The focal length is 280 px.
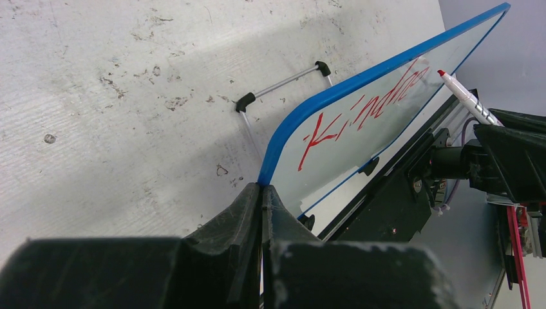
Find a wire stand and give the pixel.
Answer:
[283,80]

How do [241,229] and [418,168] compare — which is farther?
[418,168]

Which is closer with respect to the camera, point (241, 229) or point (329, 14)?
point (241, 229)

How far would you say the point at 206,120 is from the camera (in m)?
0.275

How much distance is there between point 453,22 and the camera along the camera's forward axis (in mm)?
634

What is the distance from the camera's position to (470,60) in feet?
2.214

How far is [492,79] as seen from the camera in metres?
0.664

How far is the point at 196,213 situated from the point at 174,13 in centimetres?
18.9

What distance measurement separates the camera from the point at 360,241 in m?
0.419

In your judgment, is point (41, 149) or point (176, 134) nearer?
point (41, 149)

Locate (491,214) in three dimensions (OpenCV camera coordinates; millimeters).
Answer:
(646, 164, 806)

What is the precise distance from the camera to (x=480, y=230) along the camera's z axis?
2.449 ft

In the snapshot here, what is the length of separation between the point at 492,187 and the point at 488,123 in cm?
28.0

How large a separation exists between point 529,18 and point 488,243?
579mm

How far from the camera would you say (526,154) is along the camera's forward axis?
0.739 ft

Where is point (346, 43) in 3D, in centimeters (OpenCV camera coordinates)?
(11.1, -16.9, 41.0)

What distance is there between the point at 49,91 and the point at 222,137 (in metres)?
0.143

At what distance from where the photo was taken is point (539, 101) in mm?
621
